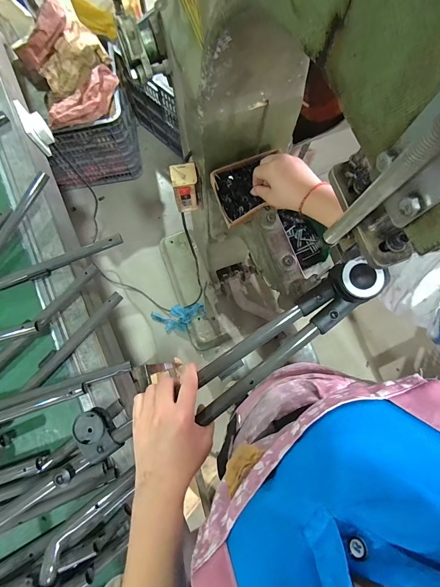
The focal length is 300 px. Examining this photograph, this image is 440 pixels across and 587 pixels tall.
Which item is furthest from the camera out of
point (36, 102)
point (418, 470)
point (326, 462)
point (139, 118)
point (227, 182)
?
point (139, 118)

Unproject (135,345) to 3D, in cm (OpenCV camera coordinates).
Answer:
(-37.7, 23.0, 132.1)

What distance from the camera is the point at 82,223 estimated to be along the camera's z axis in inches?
58.96

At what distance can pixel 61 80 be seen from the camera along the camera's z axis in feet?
3.83

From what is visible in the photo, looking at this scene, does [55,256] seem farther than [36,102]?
No

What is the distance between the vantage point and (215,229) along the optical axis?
73.9 centimetres

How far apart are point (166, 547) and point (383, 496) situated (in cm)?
22.5

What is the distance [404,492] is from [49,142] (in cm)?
87.8

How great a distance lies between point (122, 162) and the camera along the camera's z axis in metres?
1.42

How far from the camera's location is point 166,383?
0.36 metres

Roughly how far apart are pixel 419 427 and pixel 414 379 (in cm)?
5.1

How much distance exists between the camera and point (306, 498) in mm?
207

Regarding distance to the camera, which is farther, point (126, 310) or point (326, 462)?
point (126, 310)

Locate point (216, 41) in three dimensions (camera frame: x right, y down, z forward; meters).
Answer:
(-0.004, -0.258, 0.303)

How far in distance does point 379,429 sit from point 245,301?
1001mm

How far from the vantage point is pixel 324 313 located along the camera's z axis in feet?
1.22

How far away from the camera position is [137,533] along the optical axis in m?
0.30

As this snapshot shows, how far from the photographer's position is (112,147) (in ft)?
4.32

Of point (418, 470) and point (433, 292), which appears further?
point (433, 292)

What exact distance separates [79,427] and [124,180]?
1.42 m

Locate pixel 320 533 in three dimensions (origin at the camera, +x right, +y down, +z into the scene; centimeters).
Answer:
(6.5, 15.5, 19.2)

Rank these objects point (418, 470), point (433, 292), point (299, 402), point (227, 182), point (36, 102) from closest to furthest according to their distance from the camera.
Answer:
point (418, 470) < point (433, 292) < point (299, 402) < point (227, 182) < point (36, 102)

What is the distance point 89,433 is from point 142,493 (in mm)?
100
